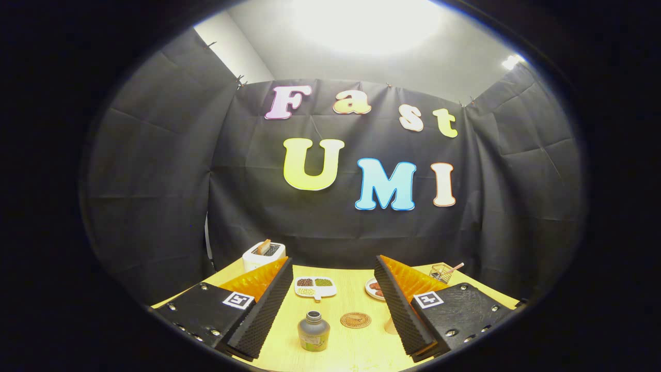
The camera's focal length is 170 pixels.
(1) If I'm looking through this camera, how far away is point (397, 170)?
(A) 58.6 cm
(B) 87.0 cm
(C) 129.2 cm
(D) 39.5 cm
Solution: (B)
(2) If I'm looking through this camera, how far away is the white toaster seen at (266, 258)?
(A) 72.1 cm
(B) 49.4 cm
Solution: (B)
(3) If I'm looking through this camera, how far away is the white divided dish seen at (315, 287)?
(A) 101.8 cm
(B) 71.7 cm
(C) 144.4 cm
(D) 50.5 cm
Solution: (D)
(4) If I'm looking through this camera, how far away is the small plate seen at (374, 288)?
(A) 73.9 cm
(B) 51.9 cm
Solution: (B)
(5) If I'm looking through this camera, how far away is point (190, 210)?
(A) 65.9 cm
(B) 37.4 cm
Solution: (A)
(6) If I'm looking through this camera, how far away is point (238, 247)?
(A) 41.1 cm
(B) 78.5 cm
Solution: (B)
